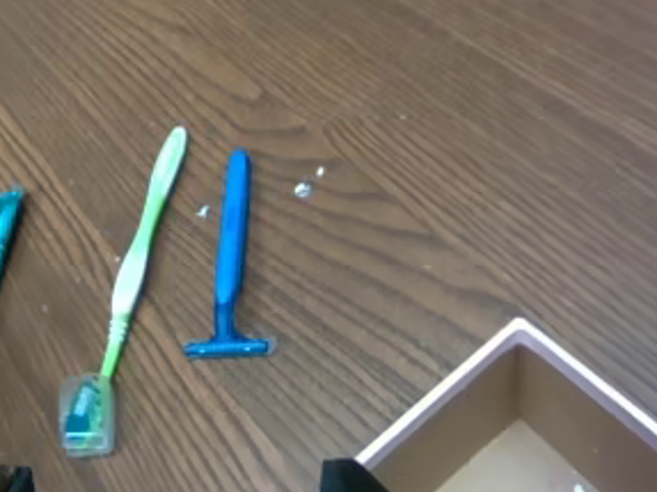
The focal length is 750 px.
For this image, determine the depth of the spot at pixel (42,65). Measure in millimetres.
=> approximately 476 millimetres
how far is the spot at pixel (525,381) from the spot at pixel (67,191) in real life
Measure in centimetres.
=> approximately 27.5 centimetres
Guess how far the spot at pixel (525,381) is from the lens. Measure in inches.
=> approximately 10.7 inches
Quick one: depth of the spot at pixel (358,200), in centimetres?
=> approximately 38.2 centimetres
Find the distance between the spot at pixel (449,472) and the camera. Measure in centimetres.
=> approximately 30.2 centimetres
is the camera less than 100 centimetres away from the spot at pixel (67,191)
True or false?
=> true
